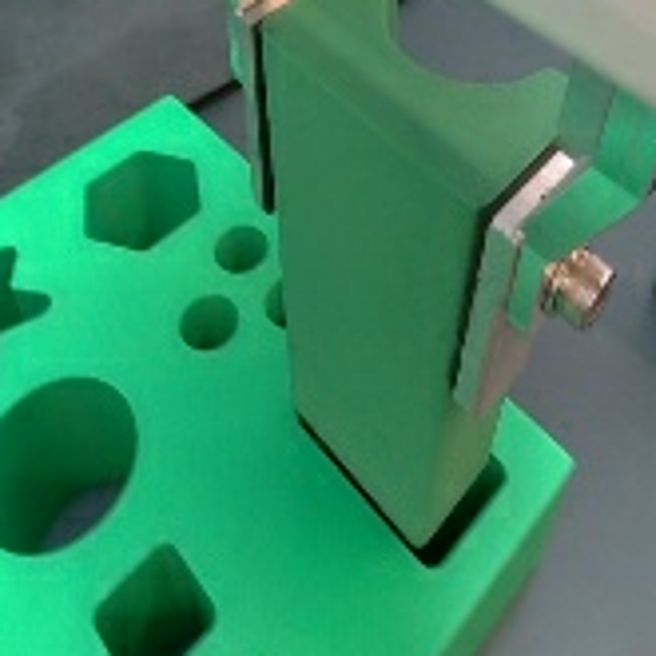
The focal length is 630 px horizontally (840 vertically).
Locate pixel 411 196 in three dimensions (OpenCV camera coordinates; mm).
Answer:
(16, -18, 117)

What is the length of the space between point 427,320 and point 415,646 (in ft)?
0.25

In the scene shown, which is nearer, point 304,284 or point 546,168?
point 546,168

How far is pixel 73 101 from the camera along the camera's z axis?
0.36m

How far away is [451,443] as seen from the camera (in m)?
0.15

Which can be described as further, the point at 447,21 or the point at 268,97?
the point at 447,21

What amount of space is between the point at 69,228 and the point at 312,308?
14.5 centimetres

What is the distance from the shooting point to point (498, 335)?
0.12 metres

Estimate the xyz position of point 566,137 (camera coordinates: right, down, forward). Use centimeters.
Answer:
(3.7, -2.2, 9.8)

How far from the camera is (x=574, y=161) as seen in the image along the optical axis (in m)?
0.11

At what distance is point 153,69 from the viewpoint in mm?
378

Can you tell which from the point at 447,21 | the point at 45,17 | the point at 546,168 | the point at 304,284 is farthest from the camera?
the point at 447,21

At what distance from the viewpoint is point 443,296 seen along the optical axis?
122mm

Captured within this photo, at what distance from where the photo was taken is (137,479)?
19.5 centimetres

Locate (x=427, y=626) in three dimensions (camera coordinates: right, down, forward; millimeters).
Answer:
(28, 62, 168)

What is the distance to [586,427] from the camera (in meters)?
0.26

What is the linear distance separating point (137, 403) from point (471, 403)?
0.12 meters

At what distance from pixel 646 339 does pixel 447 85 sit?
8.20 inches

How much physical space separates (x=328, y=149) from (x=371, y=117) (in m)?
0.01

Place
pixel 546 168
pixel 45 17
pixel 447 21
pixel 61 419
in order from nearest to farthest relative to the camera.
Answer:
pixel 546 168, pixel 61 419, pixel 45 17, pixel 447 21

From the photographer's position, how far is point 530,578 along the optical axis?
224mm

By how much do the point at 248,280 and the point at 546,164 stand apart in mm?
147

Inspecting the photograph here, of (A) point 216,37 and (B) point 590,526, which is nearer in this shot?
(B) point 590,526
